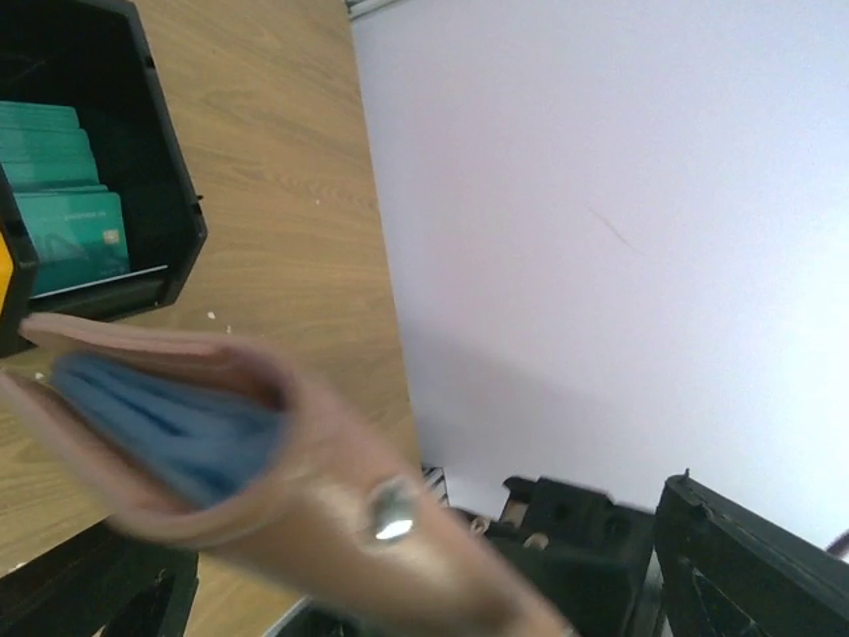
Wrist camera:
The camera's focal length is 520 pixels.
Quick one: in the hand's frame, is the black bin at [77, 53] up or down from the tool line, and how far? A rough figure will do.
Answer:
85 mm up
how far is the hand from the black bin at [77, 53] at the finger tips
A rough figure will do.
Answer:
361 mm
